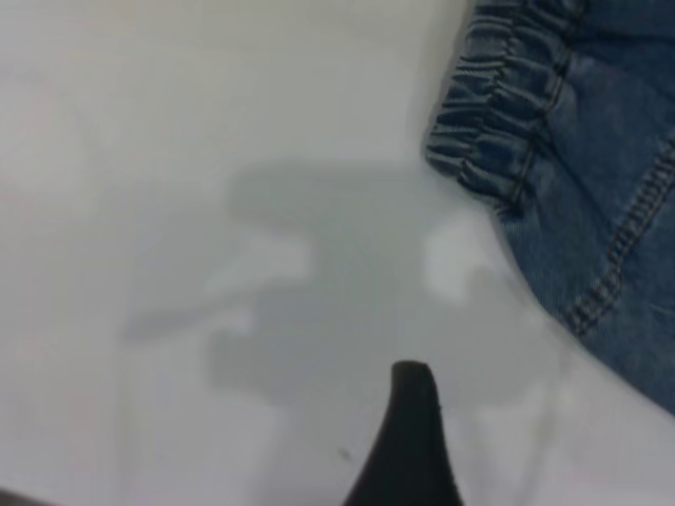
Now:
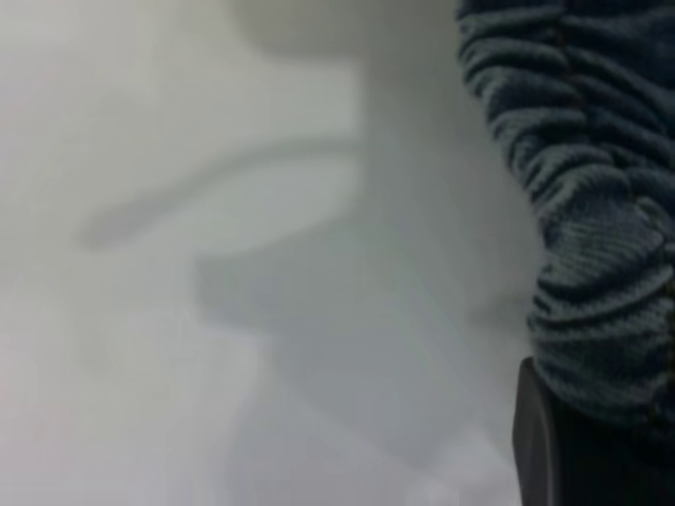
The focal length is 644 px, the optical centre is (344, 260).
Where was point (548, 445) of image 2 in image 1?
on the gripper
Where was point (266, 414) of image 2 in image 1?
[366, 332]
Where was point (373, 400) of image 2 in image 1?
[438, 323]
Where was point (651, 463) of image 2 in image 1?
on the gripper
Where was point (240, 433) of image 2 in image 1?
[348, 346]
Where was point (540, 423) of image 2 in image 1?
on the gripper
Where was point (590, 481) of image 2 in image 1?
on the gripper
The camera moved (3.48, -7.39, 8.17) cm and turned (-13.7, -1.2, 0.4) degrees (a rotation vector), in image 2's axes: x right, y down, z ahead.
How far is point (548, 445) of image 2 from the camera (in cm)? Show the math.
In image 1: it moves with the camera, so can't triangulate
Estimated depth ≈ 9.9 cm
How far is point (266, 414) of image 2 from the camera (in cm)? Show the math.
In image 1: (366, 332)
Lens distortion: small
With the camera's turn undone = (366, 332) rotated by (13.7, 1.2, -0.4) degrees = (380, 177)
Disparity in y = 177 - 414 = -237 px
Pixels from centre = 177 - 260 = -83 px
Depth = (focal length * move down - pixels from centre * move ahead) / disparity = (644 * (-7.39) - (-83) * 8.17) / (-237) = (-4759.16 - (-678.11)) / (-237) = -4081.05 / (-237) = 17.2 cm
